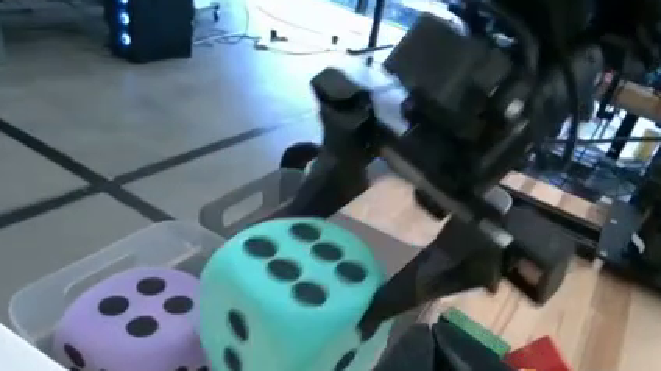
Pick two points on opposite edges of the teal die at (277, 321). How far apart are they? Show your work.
Actual span: about 10.3 cm
Edges: (203, 349), (381, 284)
Span in the image = sqrt((381 - 203)^2 + (349 - 284)^2) = 189 px
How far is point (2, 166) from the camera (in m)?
1.991
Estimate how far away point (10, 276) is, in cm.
153.3
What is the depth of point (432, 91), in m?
0.221
